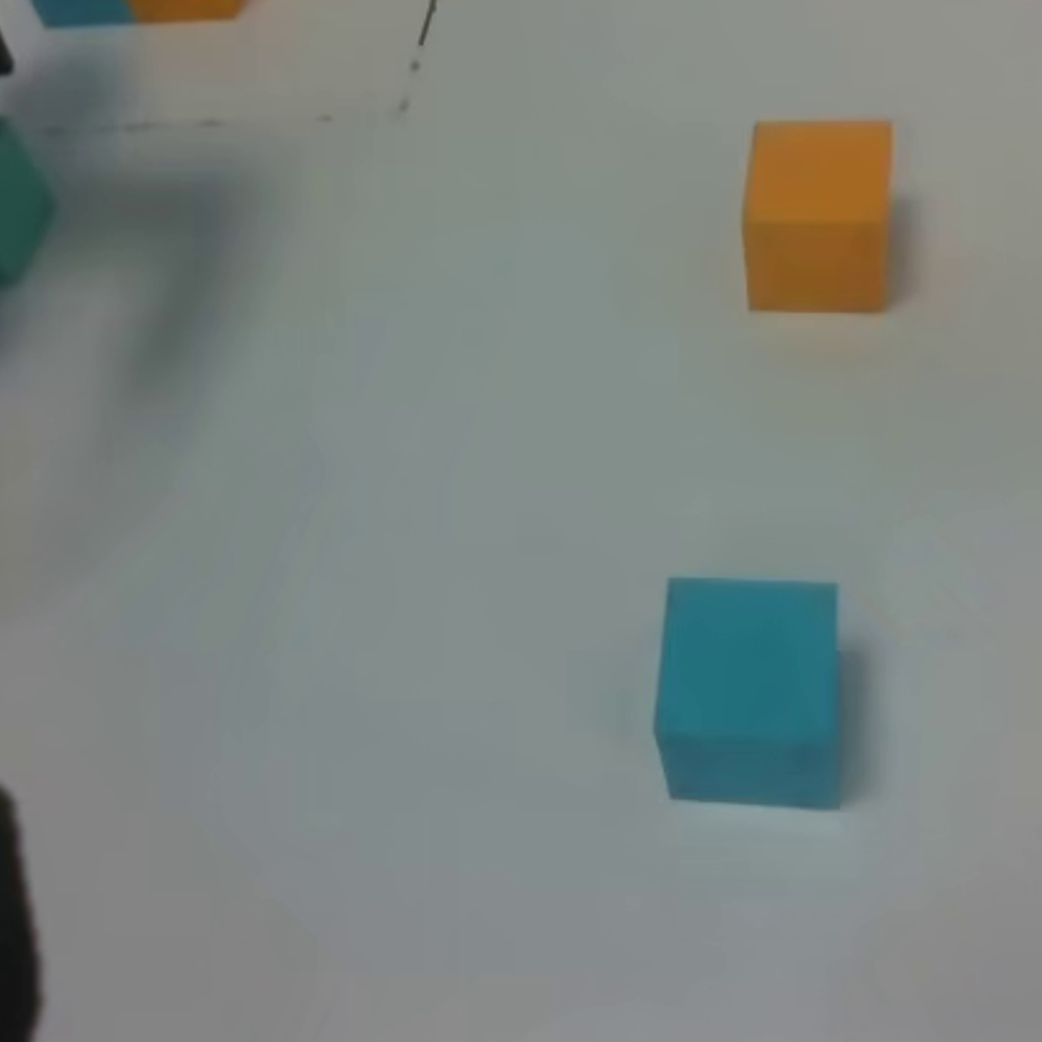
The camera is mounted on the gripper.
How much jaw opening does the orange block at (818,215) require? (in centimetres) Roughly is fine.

Around 4 centimetres

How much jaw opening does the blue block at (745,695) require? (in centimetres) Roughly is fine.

Around 4 centimetres

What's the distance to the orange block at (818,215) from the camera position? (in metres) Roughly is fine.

Around 0.43 metres

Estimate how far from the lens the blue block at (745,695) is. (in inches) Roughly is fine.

Around 14 inches

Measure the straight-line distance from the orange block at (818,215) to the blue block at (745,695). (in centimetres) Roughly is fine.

Around 15 centimetres

